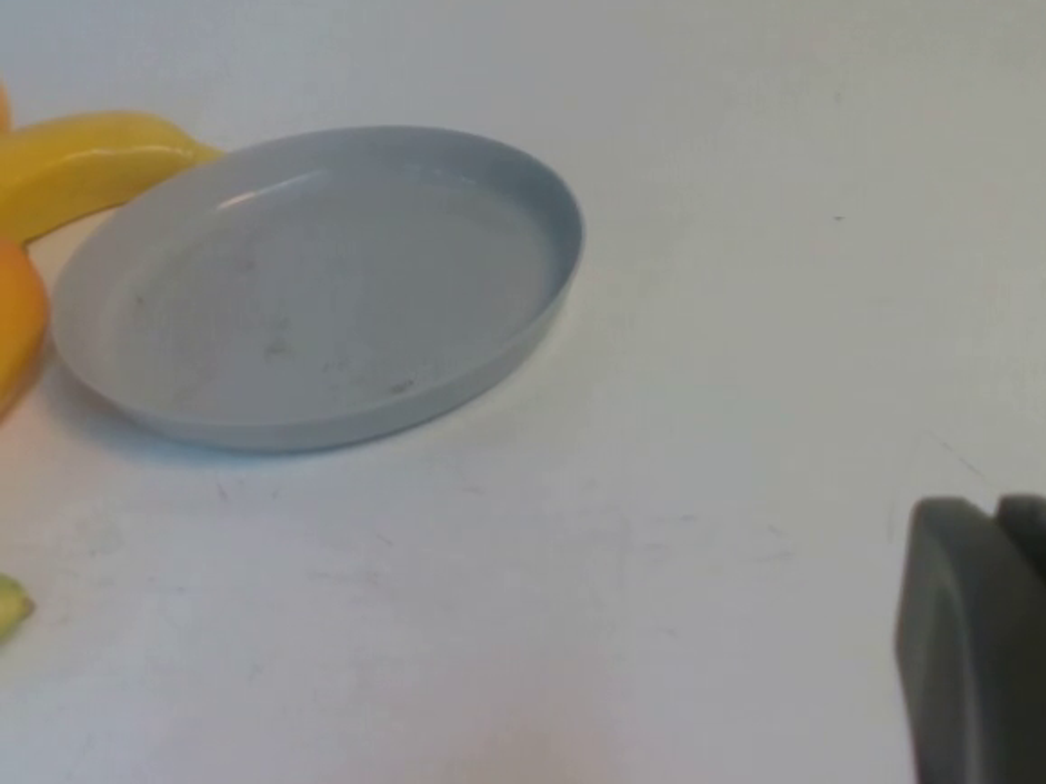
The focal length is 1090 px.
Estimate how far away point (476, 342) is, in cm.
38.8
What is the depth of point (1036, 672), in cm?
8.1
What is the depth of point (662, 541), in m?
0.315
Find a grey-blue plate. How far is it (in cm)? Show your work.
Position in the image: (326, 284)
Edge pixels: (51, 335), (582, 247)
Size in the image = √((582 - 51)² + (335 - 247)²) = 538 px
Actual size ≈ 19.1 cm
Depth = focal length × actual size / size in the image = 1090 × 19.1 / 538 = 38.7 cm
